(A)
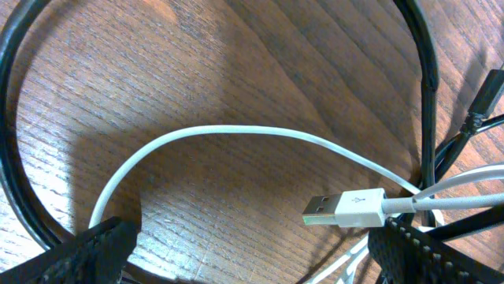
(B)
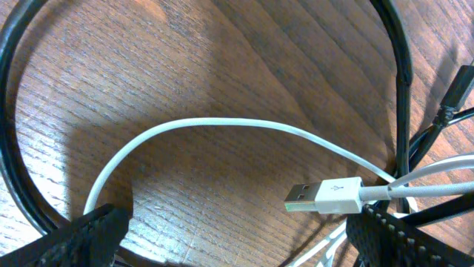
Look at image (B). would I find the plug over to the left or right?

right

